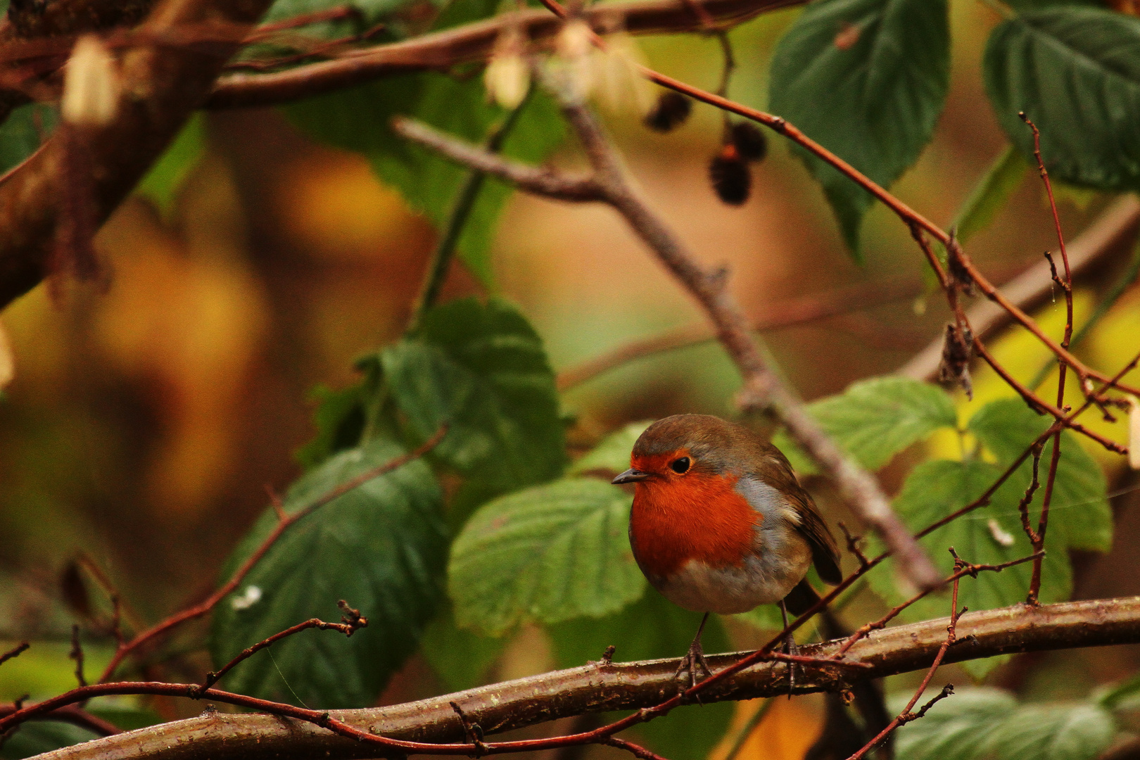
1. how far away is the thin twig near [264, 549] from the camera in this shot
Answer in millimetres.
607 mm
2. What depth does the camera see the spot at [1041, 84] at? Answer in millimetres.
669 mm
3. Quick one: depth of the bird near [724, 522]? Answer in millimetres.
594 mm
